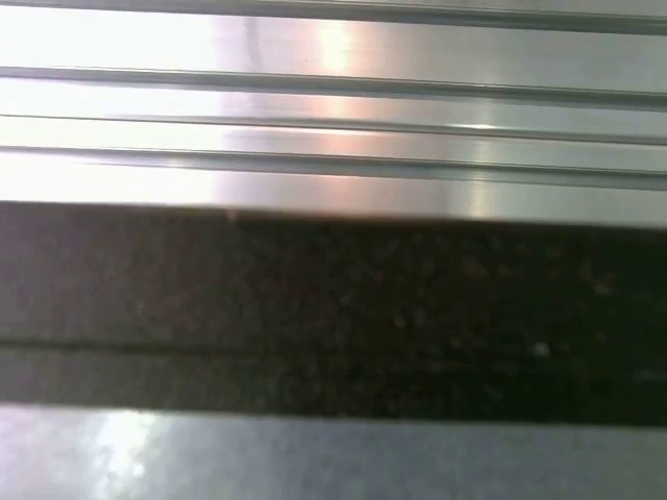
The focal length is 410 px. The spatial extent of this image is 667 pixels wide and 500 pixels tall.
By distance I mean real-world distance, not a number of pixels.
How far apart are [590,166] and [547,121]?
3.0cm

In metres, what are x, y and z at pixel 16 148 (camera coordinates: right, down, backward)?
(-0.156, -0.052, -0.200)

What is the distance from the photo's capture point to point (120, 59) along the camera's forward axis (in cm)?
20.1

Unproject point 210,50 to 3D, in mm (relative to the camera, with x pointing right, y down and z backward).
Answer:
(-61, -100, -201)

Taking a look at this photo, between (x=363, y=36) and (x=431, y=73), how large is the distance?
0.038 m

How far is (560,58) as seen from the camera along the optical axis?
20.2cm

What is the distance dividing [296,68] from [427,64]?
65mm

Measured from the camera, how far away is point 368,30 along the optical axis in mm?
202

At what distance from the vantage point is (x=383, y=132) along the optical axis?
20.1 cm

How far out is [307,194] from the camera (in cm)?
20.1

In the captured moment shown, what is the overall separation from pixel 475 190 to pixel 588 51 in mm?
89

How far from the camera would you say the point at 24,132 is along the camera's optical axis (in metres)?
0.200

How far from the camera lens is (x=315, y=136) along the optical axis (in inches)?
7.90

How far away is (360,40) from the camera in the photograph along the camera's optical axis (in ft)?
0.663

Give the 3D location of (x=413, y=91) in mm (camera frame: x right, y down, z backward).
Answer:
(39, -80, -202)

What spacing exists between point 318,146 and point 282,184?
0.025 m

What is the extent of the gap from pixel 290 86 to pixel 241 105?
0.026 metres

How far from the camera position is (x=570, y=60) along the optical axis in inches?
7.95
